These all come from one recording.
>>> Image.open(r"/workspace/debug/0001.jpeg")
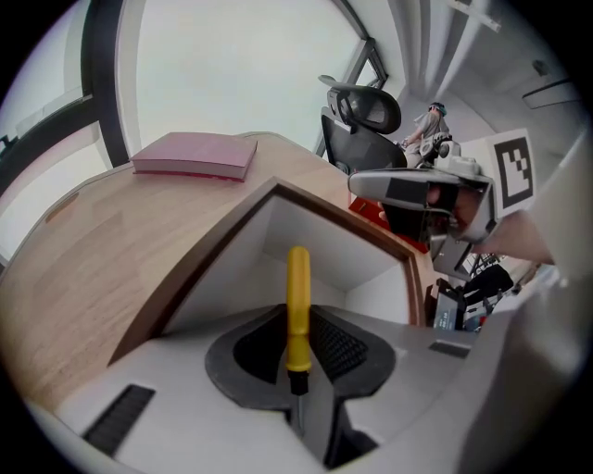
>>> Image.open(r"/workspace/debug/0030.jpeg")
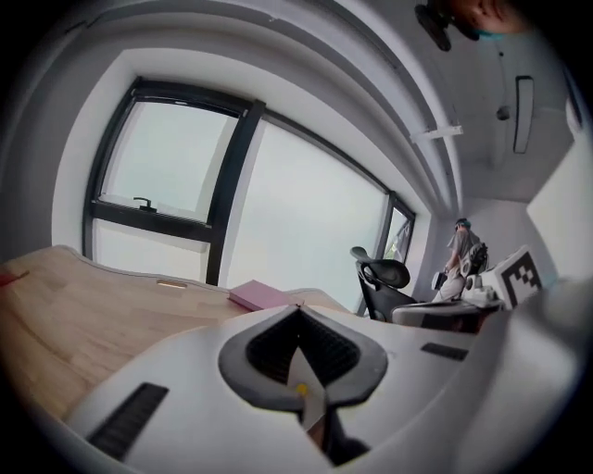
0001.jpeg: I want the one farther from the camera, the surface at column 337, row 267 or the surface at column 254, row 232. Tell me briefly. I think the surface at column 337, row 267.
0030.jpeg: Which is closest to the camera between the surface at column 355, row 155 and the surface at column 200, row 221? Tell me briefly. That's the surface at column 200, row 221.
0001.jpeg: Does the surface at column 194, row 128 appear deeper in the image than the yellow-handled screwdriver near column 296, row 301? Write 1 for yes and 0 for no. 1
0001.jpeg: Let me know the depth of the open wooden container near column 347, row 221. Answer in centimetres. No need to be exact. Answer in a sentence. The camera is 9 cm from the open wooden container near column 347, row 221.
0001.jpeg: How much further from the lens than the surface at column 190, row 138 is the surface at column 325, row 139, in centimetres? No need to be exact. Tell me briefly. The surface at column 325, row 139 sits 43 cm further back.
